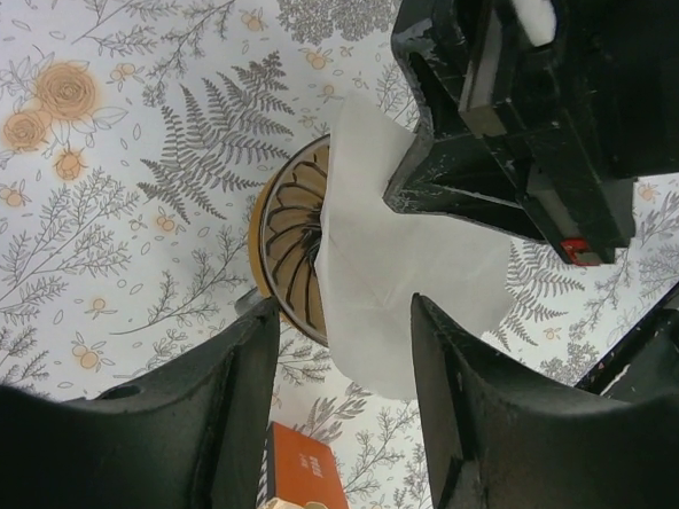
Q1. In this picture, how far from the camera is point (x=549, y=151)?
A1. approx. 9.3 centimeters

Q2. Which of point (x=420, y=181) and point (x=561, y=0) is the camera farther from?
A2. point (x=420, y=181)

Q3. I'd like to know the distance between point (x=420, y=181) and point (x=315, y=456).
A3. approx. 23.7 centimeters

